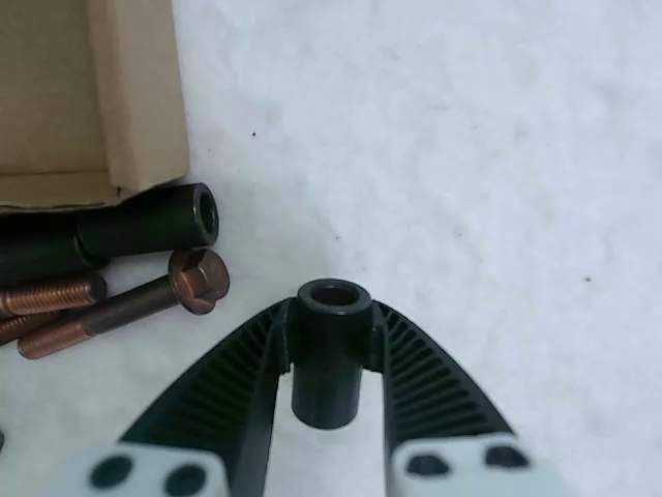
Question: What distance is the sleeve at (329,372) from the camera at? (in cm)
Answer: The sleeve at (329,372) is at a depth of 11.9 cm.

Question: the depth at the surface at (413,126)? (in cm)
Answer: The distance between the lens and the surface at (413,126) is 13.0 cm.

Question: What is the true 3D distance from the sleeve at (329,372) to the surface at (30,286)? (in cm)
Answer: Taking depth into account, the sleeve at (329,372) and the surface at (30,286) are 9.3 cm apart.

Question: If you stretched a string from the surface at (121,361) straight to the surface at (109,93), how long would it be? (in cm)
Answer: The surface at (109,93) lies at a distance from the surface at (121,361) of about 9.3 cm.

Question: Depth estimate for the surface at (78,25), please. (in cm)
Answer: The distance from the camera to the surface at (78,25) comes out to 12.5 cm.

Question: In this image, is the surface at (339,106) over 6 cm away from the camera?
Answer: yes

Question: What distance is there between the surface at (479,326) and the surface at (413,126)? (in cm)
Answer: Going straight from the surface at (479,326) to the surface at (413,126) covers 6.5 cm.

Question: Is the surface at (479,326) nearer the camera than the surface at (109,93), or is it the reverse?
Answer: When the surface at (479,326) and the surface at (109,93) are compared by distance to the camera, the closer is the surface at (109,93).

